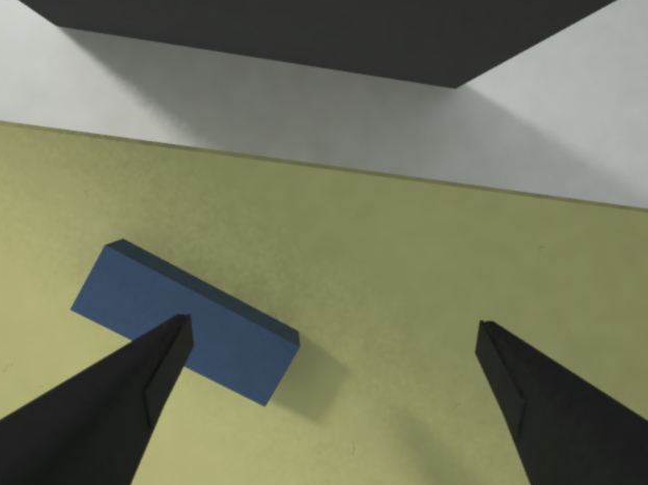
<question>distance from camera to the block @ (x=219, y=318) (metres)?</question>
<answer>0.186 metres.</answer>
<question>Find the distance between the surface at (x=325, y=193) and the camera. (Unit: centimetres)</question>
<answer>Around 20.4 centimetres.</answer>
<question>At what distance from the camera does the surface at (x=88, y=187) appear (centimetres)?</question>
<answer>Roughly 19.5 centimetres.</answer>
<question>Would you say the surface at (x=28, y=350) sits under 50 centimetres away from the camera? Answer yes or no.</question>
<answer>Yes</answer>
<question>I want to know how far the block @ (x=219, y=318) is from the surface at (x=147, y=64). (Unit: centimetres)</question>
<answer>Estimated: 86.2 centimetres.</answer>
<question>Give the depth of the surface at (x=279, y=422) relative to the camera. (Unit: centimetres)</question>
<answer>About 21.5 centimetres.</answer>
